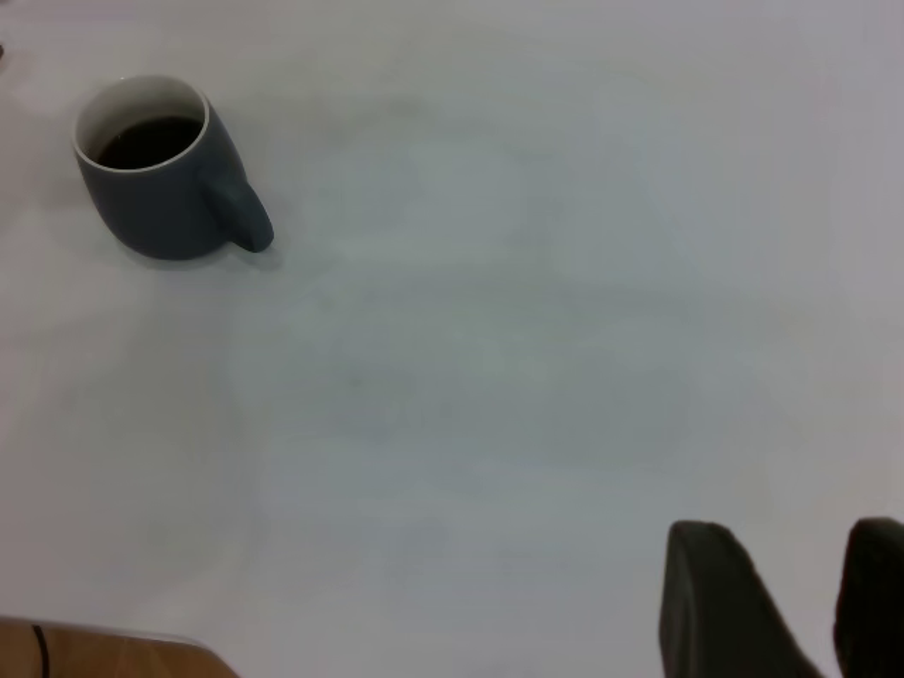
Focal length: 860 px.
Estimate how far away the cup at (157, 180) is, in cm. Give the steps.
Actual size ≈ 9.2 cm
Opposite edges: (98, 209), (233, 145)
Size in the image = √((233 − 98)² + (209 − 145)²) = 149 px
Distance = focal length × actual size / size in the image = 860 × 9.2 / 149 = 53.1 cm
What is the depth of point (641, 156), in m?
0.61
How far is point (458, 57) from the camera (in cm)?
65.6
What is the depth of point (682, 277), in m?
0.56
